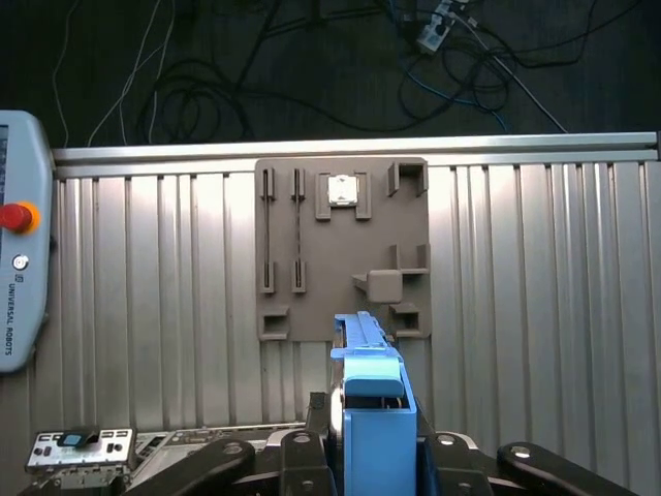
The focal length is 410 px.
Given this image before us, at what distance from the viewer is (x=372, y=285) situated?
1.141ft

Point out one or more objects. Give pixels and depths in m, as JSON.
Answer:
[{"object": "disk", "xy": [372, 407], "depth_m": 0.120}, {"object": "ribbed tabletop", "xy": [515, 310], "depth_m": 0.490}]

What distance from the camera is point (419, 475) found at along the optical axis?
11.3 cm

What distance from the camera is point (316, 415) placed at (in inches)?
5.13

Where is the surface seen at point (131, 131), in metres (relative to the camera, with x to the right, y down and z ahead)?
(-0.628, -0.382, 1.284)

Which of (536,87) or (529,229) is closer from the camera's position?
(529,229)

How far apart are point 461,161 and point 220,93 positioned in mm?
1021

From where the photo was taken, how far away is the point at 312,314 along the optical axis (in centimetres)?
48.1

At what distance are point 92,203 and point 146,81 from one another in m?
0.982

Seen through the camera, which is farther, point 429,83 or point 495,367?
point 429,83

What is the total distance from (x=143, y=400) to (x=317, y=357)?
0.214m

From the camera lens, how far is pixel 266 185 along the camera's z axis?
47.1cm

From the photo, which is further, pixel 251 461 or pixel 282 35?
pixel 282 35

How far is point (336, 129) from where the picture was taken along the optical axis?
128.9 centimetres

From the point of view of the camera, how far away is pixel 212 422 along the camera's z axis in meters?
0.483

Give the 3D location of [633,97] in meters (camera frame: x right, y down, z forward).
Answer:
(0.953, -0.487, 1.271)

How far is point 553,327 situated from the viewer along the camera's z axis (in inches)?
19.24

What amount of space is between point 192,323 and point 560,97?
1319 mm
